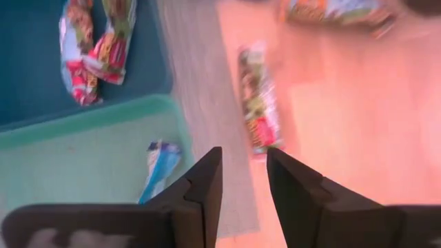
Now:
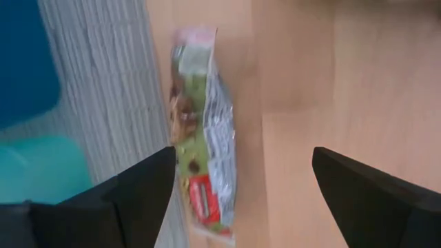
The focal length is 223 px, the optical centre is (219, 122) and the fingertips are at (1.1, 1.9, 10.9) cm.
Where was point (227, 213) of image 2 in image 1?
[278, 140]
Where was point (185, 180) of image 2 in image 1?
[252, 120]
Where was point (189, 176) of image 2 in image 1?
[255, 117]
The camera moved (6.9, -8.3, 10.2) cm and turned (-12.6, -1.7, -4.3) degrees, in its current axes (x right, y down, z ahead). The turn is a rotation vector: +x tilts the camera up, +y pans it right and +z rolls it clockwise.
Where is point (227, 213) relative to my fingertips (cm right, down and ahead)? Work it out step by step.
In image 1: (278, 140)
Lens distortion: small
Corrected for the turn = (278, 140) rotated by (12.6, 1.7, 4.3) degrees = (286, 95)
Parallax in y = 95 - 213 = -118 px
Pixels from centre = 95 - 122 = -27 px
Depth = (focal length · move down - pixels from centre · move ahead) / parallax = (223 · (-8.3) - (-27) · 10.2) / (-118) = (-1850.9 - (-275.4)) / (-118) = -1575.5 / (-118) = 13.4 cm
Right of the camera = (x - centre x) · depth / focal length = (227 - 219) · 13.4 / 223 = 0.5 cm
Down from the camera = (y - centre y) · depth / focal length = (213 - 122) · 13.4 / 223 = 5.5 cm
From the fingertips = (right, down, depth) - fingertips = (0.5, 5.5, 13.4) - (1.1, 1.9, 10.9) = (-0.6, 3.6, 2.5) cm
Between the fingers? no
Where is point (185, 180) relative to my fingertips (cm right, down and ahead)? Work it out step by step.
In image 1: (252, 120)
Lens distortion: small
Corrected for the turn = (252, 120) rotated by (12.6, 1.7, 4.3) degrees = (262, 73)
Parallax in y = 73 - 180 = -107 px
Pixels from centre = 73 - 122 = -49 px
Depth = (focal length · move down - pixels from centre · move ahead) / parallax = (223 · (-8.3) - (-49) · 10.2) / (-107) = (-1850.9 - (-499.8)) / (-107) = -1351.1 / (-107) = 12.6 cm
Right of the camera = (x - centre x) · depth / focal length = (185 - 219) · 12.6 / 223 = -1.9 cm
Down from the camera = (y - centre y) · depth / focal length = (180 - 122) · 12.6 / 223 = 3.3 cm
From the fingertips = (right, down, depth) - fingertips = (-1.9, 3.3, 12.6) - (1.1, 1.9, 10.9) = (-3.0, 1.4, 1.7) cm
Between the fingers? no
